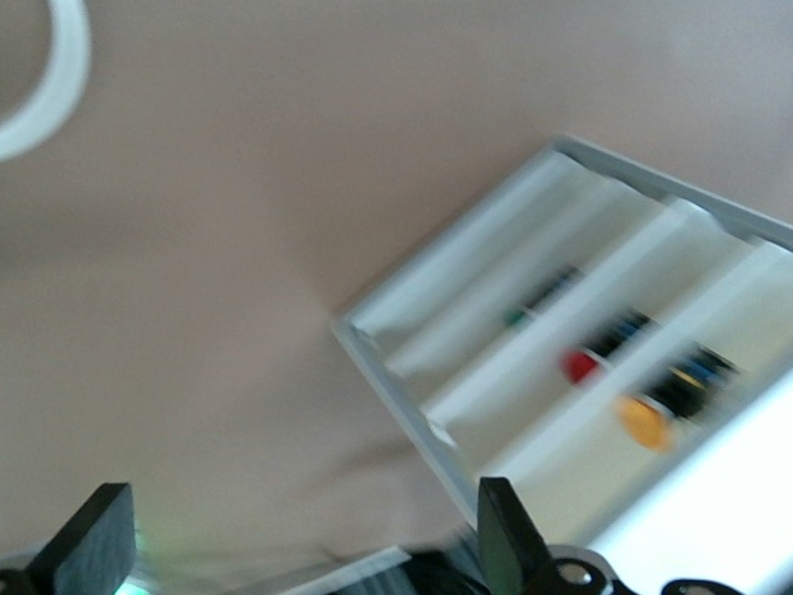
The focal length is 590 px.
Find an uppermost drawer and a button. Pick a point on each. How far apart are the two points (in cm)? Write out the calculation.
Uppermost drawer: at (703, 342), depth ≈ 40.4 cm
Button: at (647, 423), depth ≈ 39.0 cm
Difference across the image ≈ 7.0 cm
Depth difference = 40.4 - 39.0 = 1.4 cm
Distance = √(difference across the image² + depth difference²) = √(7.0² + 1.4²) = 7.1 cm
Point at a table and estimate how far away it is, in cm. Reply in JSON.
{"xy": [296, 538], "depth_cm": 70.8}
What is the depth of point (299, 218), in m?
0.484
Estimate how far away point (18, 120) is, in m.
0.354
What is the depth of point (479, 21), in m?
0.460
